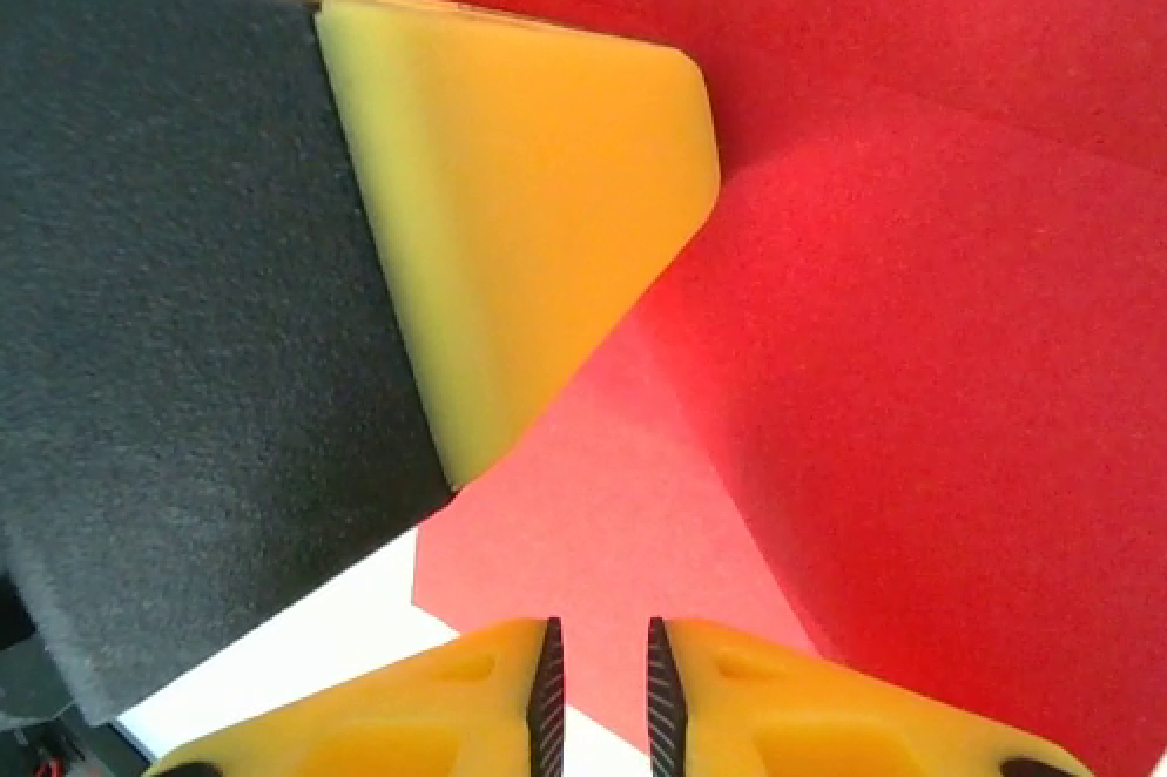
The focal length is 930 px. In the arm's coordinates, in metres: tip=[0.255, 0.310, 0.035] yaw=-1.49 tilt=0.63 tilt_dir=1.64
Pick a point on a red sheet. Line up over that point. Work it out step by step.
Red sheet: pixel (1001, 341)
Where the gripper would land: (727, 531)
Error right in the picture ~ 0.026 m
Error up in the picture ~ 0.034 m
Picture right, in the arm's axes = (cos(yaw), sin(yaw)) = (cos(-1.49), sin(-1.49)) = (0.081, -0.997)
Picture up, in the arm's axes = (-sin(yaw), cos(yaw)) = (0.997, 0.081)
Move = error right * picture right + error up * picture up = 0.026 * (0.081, -0.997) + 0.034 * (0.997, 0.081) = (0.036, -0.023) m
New position = tip + move = (0.255, 0.310) + (0.036, -0.023) = (0.291, 0.287) m
Distance to move = sqrt(0.036**2 + (-0.023)**2) = 0.043 m
Already lined up (within 0.02 m)? 0.043 >= 0.02, so no
